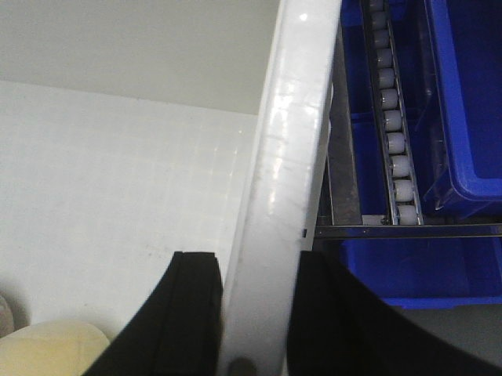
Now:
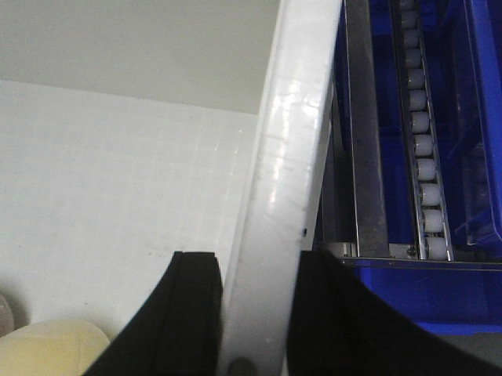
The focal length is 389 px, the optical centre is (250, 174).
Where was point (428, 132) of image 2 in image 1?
[397, 108]
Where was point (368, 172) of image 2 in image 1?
[340, 147]
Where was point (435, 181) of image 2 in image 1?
[405, 153]
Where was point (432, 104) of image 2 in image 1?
[400, 81]
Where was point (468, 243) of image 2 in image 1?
[436, 208]
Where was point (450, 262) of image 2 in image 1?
[420, 226]
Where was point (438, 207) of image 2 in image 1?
[408, 177]
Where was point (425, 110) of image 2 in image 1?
[394, 87]
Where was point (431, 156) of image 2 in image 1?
[401, 130]
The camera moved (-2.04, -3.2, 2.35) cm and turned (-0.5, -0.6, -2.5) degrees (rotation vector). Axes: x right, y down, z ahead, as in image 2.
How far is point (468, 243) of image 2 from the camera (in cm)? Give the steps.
Same point in image 1: (436, 208)
Lens distortion: small
Corrected for the turn = (436, 208) rotated by (0.5, 0.6, 2.5) degrees = (439, 213)
Shift in y = 213 - 243 = -30 px
Pixels from centre = 213 - 174 = 39 px
Depth = (focal length * move down - pixels from centre * move ahead) / shift = (389 * (-3.2) - 39 * 2.35) / (-30) = (-1244.8 - 91.65) / (-30) = -1336.45 / (-30) = 44.5 cm
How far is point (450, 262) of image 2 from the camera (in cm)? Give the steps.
Same point in image 1: (420, 226)
Lens distortion: small
Corrected for the turn = (420, 226) rotated by (0.5, 0.6, 2.5) degrees = (422, 230)
Shift in y = 230 - 262 = -32 px
Pixels from centre = 230 - 174 = 56 px
Depth = (focal length * move down - pixels from centre * move ahead) / shift = (389 * (-3.2) - 56 * 2.35) / (-32) = (-1244.8 - 131.6) / (-32) = -1376.4 / (-32) = 43.0 cm
